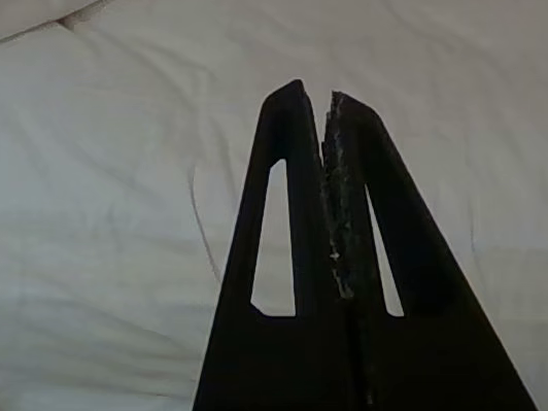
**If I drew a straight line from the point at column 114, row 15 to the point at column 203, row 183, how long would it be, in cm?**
18.5 centimeters.

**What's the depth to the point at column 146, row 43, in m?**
0.491 meters.

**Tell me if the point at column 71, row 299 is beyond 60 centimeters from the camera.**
Nope.

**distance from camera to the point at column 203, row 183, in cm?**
41.7 centimeters.

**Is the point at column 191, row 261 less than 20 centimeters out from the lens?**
Nope.

